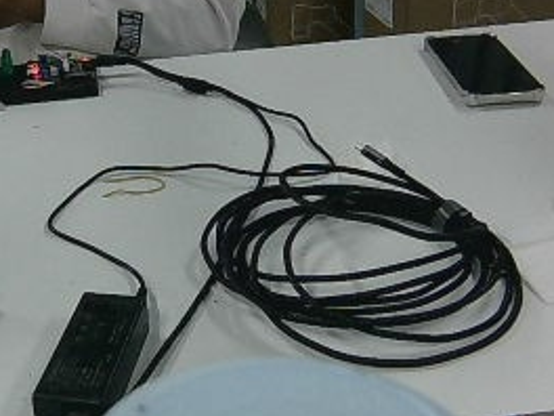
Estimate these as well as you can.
[INFO] the surface at (x=492, y=89) / the surface at (x=301, y=53) distance: 22 cm
[INFO] depth reading for the surface at (x=261, y=398): 14 cm
[INFO] depth reading for the surface at (x=99, y=169): 87 cm
[INFO] nearer item, the surface at (x=315, y=116) vs the surface at (x=466, y=372): The surface at (x=466, y=372)
[INFO] camera depth of the surface at (x=492, y=89): 97 cm
[INFO] depth to the surface at (x=322, y=276): 68 cm
[INFO] distance camera to the surface at (x=301, y=53): 108 cm
